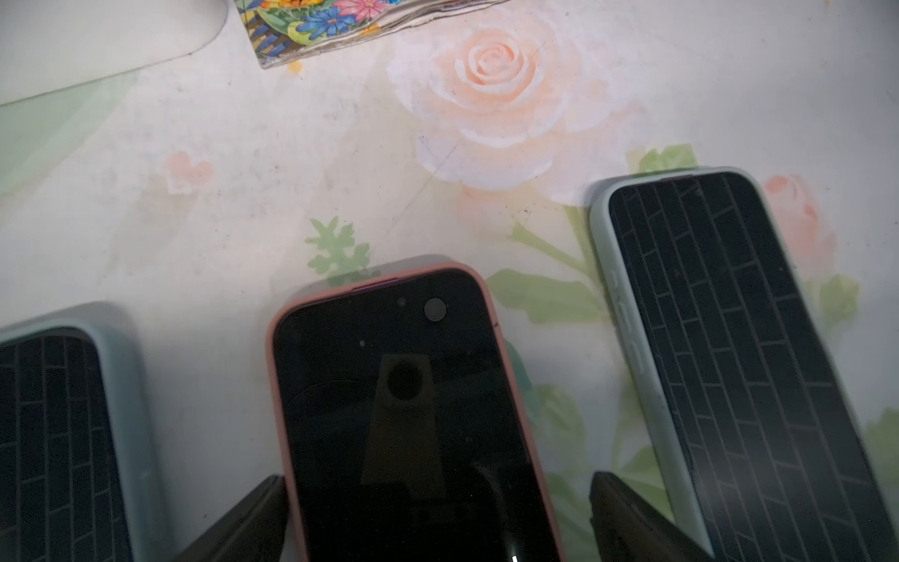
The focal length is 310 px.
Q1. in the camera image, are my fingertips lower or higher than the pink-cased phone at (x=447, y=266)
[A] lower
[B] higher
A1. [A] lower

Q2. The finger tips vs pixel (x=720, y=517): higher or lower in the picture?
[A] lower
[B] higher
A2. [B] higher

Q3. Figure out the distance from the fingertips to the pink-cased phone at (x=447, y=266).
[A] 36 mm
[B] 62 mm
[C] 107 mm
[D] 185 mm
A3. [B] 62 mm

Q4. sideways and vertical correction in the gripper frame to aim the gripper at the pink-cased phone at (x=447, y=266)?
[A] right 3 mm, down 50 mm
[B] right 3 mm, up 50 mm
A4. [B] right 3 mm, up 50 mm

